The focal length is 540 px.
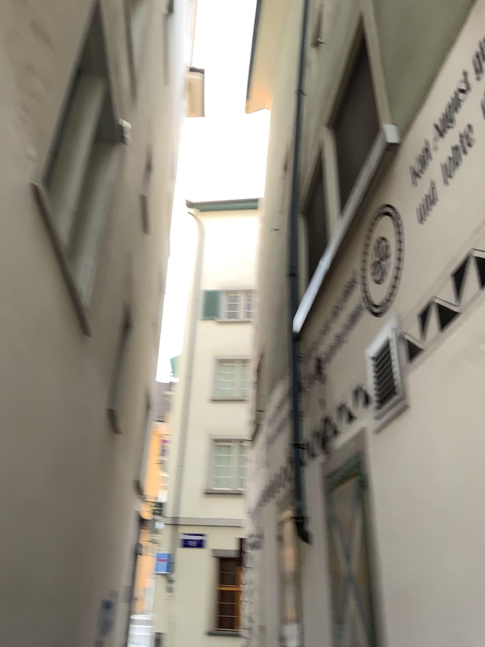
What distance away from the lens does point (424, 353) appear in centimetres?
264

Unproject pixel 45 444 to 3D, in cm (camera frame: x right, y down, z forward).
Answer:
(-133, 83, 364)

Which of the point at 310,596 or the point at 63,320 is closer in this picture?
the point at 63,320

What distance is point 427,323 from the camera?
104 inches

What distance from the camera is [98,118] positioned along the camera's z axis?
15.7 ft

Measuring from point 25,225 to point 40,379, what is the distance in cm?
104

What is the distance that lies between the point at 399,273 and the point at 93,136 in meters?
3.14

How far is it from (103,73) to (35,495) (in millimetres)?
3454

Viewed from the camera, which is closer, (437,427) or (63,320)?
(437,427)

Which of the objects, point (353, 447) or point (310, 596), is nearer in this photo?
point (353, 447)

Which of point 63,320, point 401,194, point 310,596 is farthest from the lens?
point 310,596

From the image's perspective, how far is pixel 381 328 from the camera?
320 centimetres

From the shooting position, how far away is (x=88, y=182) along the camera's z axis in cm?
484

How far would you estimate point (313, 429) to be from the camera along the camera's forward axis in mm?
4930

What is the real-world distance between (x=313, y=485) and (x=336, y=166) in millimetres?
2758

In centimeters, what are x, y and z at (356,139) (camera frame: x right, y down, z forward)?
(84, -137, 406)

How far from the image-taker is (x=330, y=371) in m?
4.40

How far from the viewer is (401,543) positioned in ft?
9.04

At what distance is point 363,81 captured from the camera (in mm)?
3988

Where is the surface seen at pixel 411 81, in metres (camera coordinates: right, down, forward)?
(0.93, -1.33, 2.99)

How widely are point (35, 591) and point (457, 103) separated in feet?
12.6

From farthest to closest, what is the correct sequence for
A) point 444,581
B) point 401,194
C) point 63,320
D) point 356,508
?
1. point 63,320
2. point 356,508
3. point 401,194
4. point 444,581

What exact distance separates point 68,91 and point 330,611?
4.47m
